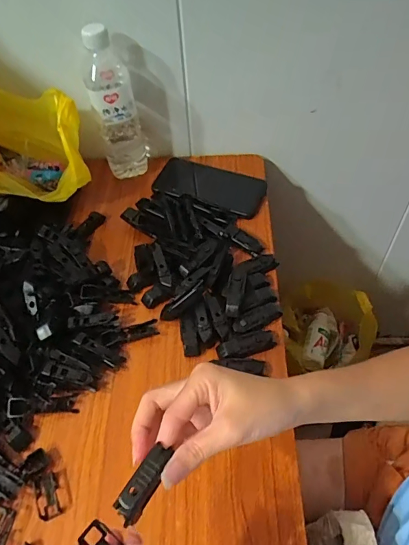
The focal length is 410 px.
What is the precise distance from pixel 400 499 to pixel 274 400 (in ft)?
0.958

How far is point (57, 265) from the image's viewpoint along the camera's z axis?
51.8 cm

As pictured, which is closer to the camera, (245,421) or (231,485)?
(245,421)

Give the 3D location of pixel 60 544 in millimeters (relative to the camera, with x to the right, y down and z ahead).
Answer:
(-129, 243, 363)

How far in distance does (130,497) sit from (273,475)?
192mm

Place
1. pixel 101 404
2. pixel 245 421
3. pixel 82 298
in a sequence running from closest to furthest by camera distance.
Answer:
pixel 245 421 → pixel 101 404 → pixel 82 298

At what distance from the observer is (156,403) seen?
303 millimetres

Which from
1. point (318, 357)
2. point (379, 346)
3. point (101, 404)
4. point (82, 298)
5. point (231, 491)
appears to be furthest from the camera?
point (379, 346)

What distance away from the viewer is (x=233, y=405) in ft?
0.914

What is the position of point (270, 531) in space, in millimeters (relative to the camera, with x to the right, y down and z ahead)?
(59, 233, 364)

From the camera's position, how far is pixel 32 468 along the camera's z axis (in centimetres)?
39.7

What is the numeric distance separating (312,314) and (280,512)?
2.256 ft

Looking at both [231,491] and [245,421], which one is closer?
[245,421]

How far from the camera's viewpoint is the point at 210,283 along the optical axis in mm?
492

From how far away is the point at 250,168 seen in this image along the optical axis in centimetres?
68.6

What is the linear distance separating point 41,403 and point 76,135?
0.341 m

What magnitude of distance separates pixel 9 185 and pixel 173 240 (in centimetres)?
22.7

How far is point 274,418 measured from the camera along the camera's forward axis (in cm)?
28.0

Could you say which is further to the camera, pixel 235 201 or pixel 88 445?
pixel 235 201

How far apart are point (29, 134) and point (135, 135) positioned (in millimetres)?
156

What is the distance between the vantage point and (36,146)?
23.07 inches

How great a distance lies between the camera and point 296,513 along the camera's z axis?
0.373m

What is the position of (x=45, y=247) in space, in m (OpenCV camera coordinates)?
(-0.207, -0.033, 0.528)
